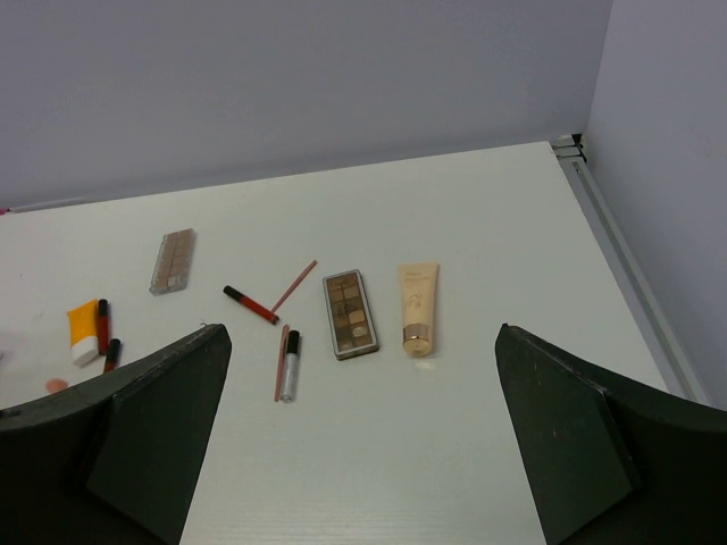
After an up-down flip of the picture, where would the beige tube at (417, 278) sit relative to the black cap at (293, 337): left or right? right
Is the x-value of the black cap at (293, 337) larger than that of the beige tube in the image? no
